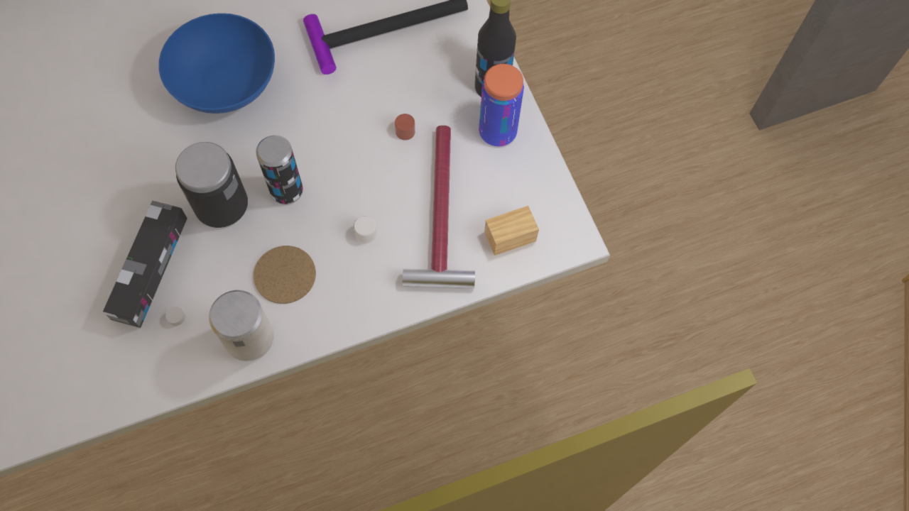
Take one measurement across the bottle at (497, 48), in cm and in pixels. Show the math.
Physical span: about 5.7 cm
Opposite edges: (477, 47), (514, 49)
Span in pixels = sqrt((514 - 477)^2 + (49 - 47)^2) = 37 px
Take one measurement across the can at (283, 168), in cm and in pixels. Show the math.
Physical span: about 5.2 cm
Opposite edges: (263, 175), (296, 164)
Span in pixels = sqrt((296 - 263)^2 + (175 - 164)^2) = 35 px
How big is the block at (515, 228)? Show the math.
Physical span: about 7.9 cm
Opposite edges: (487, 238), (535, 222)
Span in pixels = sqrt((535 - 487)^2 + (238 - 222)^2) = 51 px
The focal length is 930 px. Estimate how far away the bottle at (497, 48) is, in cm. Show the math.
Depth = focal length * physical span / span in pixels = 930 * 5.7 / 37 = 143.3 cm
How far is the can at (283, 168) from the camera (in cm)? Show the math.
Depth = focal length * physical span / span in pixels = 930 * 5.2 / 35 = 138.2 cm
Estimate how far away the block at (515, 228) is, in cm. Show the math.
Depth = focal length * physical span / span in pixels = 930 * 7.9 / 51 = 144.1 cm
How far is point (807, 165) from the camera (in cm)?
255.7
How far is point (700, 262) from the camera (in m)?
2.437
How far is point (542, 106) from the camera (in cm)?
261.5
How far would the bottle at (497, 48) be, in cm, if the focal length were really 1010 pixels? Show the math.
Depth = focal length * physical span / span in pixels = 1010 * 5.7 / 37 = 155.6 cm
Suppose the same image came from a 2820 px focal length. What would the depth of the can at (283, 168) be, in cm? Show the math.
Depth = focal length * physical span / span in pixels = 2820 * 5.2 / 35 = 419.0 cm
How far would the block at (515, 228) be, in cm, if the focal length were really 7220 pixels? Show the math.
Depth = focal length * physical span / span in pixels = 7220 * 7.9 / 51 = 1118.4 cm
